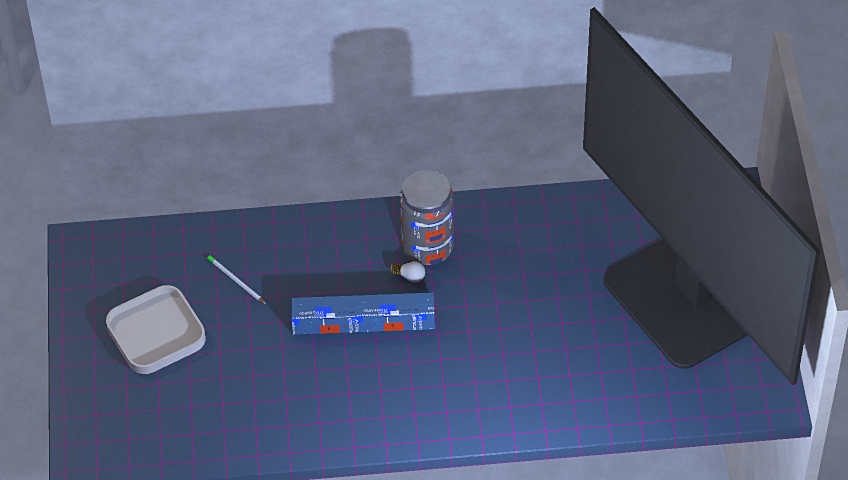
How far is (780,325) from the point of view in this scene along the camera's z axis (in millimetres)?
3838

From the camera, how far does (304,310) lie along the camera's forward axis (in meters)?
4.065

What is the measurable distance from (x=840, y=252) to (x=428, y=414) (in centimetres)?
143.7

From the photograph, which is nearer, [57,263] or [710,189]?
[710,189]

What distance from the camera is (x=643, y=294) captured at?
13.503ft

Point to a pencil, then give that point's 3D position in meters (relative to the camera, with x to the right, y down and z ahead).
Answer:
(235, 279), at (-0.297, 0.062, 4.149)

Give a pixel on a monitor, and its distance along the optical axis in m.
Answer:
(700,219), 3.908 m

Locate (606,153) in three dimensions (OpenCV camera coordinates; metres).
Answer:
(0.284, -0.135, 4.097)

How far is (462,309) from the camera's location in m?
4.116

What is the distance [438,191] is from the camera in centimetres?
406.6

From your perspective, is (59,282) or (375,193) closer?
(59,282)

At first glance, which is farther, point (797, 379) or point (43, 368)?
point (43, 368)

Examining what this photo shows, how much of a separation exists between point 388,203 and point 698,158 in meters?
0.626

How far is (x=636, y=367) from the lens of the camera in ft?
13.276

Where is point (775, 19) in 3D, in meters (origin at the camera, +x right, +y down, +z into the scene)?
(0.738, -0.463, 5.525)

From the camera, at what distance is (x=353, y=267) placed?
4168 millimetres

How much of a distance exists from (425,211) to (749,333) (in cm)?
53.0

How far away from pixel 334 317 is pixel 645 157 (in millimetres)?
538

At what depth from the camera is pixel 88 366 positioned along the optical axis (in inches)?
159.97
